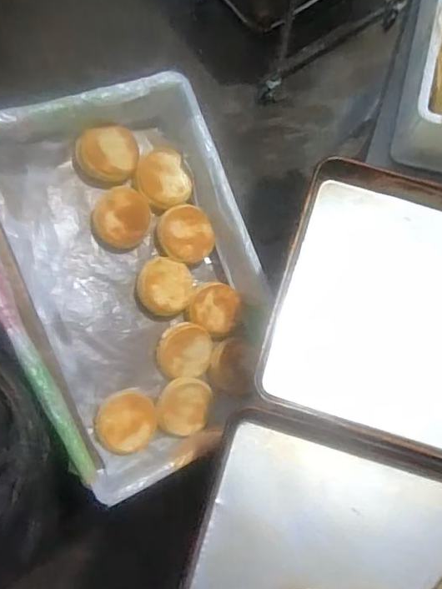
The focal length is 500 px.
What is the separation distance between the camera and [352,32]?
73.73 inches

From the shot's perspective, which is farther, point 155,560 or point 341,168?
point 155,560

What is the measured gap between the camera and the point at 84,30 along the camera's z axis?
6.409ft

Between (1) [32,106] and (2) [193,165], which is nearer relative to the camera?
(1) [32,106]

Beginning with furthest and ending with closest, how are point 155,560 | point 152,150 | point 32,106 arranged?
point 155,560 > point 152,150 > point 32,106

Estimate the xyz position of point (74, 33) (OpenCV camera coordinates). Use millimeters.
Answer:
(-557, -966, 1951)

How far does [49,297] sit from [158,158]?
1.017 ft

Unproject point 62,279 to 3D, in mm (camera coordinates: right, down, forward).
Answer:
(-275, -21, 847)

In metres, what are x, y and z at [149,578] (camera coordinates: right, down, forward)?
(-0.226, 0.896, 1.467)

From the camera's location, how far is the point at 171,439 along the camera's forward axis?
0.85 metres

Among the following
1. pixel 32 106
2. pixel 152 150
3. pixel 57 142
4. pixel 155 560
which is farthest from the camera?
pixel 155 560

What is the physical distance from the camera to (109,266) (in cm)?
88.5

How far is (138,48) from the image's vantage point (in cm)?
194.7

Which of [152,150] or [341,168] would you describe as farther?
[152,150]

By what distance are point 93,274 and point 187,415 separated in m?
0.30

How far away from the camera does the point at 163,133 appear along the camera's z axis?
3.171 ft

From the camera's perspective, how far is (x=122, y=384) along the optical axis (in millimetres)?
842

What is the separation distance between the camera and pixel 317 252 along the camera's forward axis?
850 millimetres

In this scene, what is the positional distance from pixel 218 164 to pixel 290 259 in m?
0.23

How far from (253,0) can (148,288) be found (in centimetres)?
116.6

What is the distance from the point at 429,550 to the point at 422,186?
21.38 inches

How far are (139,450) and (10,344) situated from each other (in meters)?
0.28

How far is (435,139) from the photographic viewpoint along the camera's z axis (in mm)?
790
